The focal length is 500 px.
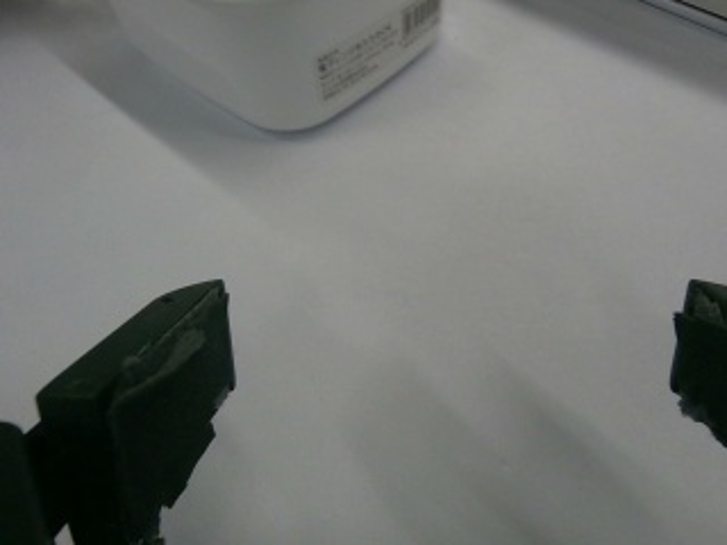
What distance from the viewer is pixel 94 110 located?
0.21 m

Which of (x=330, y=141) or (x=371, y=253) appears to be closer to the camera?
(x=371, y=253)

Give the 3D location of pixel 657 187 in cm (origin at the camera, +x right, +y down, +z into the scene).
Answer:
(10.3, -3.0, 16.3)

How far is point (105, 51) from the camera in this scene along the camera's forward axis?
9.20 inches

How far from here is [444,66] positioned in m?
0.21

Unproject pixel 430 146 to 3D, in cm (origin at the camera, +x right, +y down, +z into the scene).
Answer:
(2.6, -4.7, 18.4)

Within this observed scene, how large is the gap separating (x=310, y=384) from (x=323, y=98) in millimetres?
104

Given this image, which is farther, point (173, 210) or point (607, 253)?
point (173, 210)

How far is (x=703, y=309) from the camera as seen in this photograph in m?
0.08

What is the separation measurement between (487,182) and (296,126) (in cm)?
7.5

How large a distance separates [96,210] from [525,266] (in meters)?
0.15

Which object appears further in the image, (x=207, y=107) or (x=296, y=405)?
(x=207, y=107)

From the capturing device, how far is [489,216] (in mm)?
164

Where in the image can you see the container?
[280,57]

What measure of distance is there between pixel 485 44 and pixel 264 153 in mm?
110

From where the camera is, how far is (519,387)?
0.13 meters

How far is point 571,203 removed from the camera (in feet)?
0.54

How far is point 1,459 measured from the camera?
5.8 centimetres
